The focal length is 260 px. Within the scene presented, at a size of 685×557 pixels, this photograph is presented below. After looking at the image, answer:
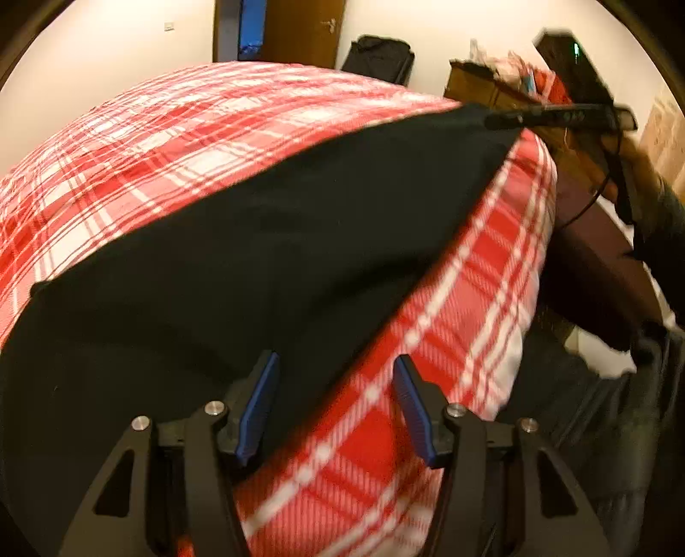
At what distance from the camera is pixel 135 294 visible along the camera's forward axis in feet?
0.363

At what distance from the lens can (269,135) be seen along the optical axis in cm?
26.2

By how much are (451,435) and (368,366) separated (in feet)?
0.209

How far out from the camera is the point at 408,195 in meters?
0.187

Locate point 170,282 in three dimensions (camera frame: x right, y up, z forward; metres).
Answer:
(-0.087, 0.005, 0.120)

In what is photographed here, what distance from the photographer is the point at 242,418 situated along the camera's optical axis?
0.073 m

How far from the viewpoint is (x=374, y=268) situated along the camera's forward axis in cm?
15.1

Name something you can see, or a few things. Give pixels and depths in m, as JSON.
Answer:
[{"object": "bed", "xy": [192, 124], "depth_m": 0.289}]

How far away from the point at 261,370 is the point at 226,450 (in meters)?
0.039

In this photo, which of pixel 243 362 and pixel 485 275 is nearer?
pixel 243 362

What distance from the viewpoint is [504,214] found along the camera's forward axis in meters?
0.195

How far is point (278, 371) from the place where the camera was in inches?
4.27

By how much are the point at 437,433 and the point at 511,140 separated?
0.385 metres

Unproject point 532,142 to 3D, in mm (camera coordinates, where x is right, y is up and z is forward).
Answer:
(321, 241, 279)

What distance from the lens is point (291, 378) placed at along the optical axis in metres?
0.112

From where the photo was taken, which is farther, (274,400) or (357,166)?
(357,166)

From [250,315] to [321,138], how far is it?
22.4cm

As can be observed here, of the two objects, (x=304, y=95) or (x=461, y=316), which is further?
(x=304, y=95)
